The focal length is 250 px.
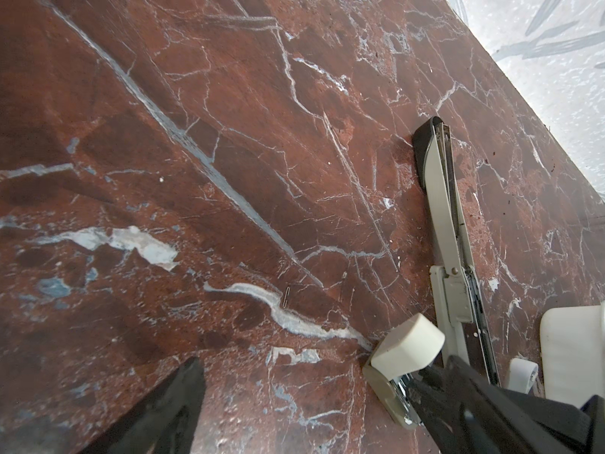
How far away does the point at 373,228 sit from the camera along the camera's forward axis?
213 millimetres

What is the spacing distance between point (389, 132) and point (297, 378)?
21.7cm

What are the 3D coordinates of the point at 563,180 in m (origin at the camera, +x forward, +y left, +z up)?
(0.460, -0.517, 0.086)

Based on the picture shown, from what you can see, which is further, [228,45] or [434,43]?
[434,43]

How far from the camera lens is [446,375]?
8.9 cm

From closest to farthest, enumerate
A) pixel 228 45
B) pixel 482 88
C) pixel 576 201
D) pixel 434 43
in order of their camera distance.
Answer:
pixel 228 45, pixel 434 43, pixel 482 88, pixel 576 201

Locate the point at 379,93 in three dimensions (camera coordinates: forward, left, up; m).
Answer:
(0.253, -0.080, 0.127)

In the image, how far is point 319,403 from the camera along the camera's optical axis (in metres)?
0.164

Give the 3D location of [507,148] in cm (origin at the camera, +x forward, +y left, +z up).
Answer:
(36.6, -31.6, 11.3)

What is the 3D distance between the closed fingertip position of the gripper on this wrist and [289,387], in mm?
78

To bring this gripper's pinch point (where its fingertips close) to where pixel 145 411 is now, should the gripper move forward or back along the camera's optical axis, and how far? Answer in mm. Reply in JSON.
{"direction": "back", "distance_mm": 22}

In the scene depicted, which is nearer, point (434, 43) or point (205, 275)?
point (205, 275)

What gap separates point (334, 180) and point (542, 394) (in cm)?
34.5

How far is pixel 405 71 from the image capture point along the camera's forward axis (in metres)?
0.282

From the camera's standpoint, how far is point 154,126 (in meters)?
0.155

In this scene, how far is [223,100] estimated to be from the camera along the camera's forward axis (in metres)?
0.177

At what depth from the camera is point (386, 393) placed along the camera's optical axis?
17.0 centimetres

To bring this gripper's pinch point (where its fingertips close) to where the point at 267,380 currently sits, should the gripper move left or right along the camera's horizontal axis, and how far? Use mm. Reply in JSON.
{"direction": "left", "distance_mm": 27}

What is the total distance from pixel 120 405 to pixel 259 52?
220 millimetres

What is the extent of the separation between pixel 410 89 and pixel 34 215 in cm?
32.1

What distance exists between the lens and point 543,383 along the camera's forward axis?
28.2 cm

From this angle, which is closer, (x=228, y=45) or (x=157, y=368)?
(x=157, y=368)

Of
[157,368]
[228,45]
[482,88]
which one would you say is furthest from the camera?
[482,88]

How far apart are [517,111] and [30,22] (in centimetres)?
58.8

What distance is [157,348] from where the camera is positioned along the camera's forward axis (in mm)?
134

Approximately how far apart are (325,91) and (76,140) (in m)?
0.171

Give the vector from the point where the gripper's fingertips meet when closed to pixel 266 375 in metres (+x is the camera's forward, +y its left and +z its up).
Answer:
(0.060, 0.028, -0.032)
